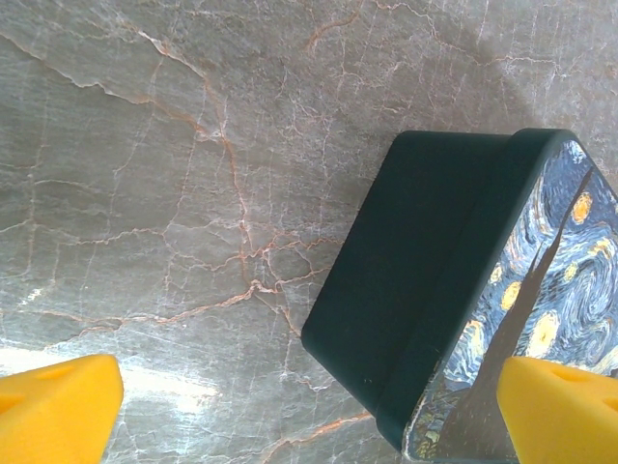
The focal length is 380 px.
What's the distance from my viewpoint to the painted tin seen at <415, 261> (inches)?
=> Maybe 5.9 in.
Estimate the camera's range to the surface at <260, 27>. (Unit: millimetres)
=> That's 141 mm.
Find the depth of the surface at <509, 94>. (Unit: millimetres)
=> It's about 224 mm away.
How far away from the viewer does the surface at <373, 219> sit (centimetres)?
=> I'd estimate 17.8 cm.
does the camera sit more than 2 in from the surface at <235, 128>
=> Yes
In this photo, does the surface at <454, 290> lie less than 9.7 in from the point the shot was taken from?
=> Yes
